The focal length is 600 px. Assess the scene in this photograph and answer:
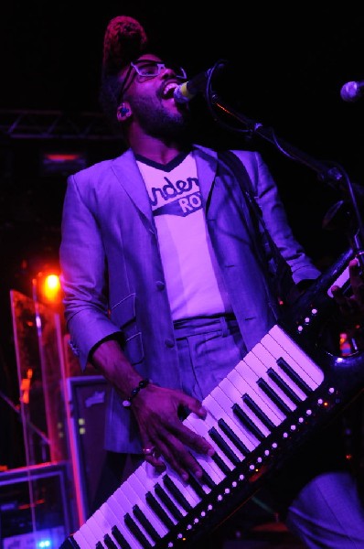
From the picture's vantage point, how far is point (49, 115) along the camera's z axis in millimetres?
9000

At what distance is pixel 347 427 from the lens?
7688 millimetres

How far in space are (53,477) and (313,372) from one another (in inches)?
152

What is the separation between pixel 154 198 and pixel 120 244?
0.23 m

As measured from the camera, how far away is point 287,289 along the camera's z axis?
193 centimetres

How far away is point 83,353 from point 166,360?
273 mm

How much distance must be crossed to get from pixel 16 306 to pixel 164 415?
414cm

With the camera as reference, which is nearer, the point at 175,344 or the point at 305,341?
the point at 305,341

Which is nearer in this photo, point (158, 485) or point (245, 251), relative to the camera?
point (158, 485)

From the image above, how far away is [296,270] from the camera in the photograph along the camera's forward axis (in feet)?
6.63

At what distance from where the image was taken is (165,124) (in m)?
2.43

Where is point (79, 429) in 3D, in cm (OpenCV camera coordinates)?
(-79, 119, 461)

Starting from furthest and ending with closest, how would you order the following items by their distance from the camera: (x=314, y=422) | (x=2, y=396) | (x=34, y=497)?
(x=2, y=396) > (x=34, y=497) > (x=314, y=422)

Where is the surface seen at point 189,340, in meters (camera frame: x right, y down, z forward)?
(0.03, 0.22, 1.97)

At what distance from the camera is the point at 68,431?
190 inches

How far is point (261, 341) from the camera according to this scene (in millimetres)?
1695

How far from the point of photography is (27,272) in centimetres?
974

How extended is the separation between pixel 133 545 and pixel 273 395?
1.87ft

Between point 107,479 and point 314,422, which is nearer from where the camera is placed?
point 314,422

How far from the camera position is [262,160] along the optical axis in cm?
237

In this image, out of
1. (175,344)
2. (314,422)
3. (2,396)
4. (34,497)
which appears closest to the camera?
(314,422)

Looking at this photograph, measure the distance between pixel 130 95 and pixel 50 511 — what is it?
11.9ft

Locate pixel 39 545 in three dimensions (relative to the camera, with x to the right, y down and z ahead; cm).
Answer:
(-105, 200, 445)
